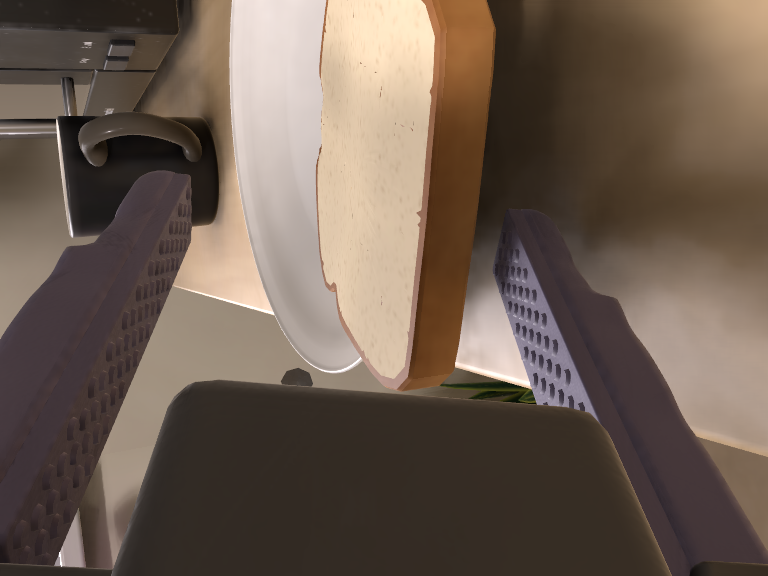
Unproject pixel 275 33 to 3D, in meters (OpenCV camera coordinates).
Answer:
(-0.048, -0.112, 0.321)

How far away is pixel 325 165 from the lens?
0.826 ft

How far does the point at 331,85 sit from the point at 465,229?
0.10 meters

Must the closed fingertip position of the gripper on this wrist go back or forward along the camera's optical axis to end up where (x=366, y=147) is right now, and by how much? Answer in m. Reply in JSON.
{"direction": "forward", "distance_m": 0.021}

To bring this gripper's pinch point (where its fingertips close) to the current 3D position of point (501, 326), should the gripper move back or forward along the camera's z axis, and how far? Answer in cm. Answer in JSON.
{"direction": "forward", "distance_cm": 3.1}

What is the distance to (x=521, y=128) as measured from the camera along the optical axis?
18.1cm

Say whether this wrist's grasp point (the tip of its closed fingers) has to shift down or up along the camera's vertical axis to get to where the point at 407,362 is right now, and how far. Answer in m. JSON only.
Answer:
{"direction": "down", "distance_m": 0.033}

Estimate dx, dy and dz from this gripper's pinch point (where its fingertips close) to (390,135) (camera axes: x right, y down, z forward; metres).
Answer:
(0.010, -0.021, 0.004)

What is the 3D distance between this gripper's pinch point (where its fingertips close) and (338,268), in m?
0.07

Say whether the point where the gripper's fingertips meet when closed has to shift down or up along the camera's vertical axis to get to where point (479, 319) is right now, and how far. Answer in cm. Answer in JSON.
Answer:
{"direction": "down", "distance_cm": 2.4}

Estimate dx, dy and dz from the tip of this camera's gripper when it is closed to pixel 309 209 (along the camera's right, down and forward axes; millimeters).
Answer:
(-24, -19, 145)

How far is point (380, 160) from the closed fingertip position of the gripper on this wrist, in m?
0.02

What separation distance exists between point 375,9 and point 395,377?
0.09 metres

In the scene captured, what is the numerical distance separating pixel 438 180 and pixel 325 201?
10.5 centimetres

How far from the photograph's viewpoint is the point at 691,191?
13.6 centimetres

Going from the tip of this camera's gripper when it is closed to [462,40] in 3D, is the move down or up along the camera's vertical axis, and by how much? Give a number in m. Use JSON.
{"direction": "up", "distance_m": 0.035}

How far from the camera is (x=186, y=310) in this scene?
1.08 meters

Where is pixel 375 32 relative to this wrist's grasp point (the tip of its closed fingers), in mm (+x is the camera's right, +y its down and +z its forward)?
(6, -46, 5)

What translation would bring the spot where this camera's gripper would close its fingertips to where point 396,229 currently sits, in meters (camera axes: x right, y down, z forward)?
(0.011, 0.001, 0.006)

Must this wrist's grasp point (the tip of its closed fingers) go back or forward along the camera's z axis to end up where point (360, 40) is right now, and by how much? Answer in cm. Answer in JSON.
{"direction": "forward", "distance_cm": 1.9}
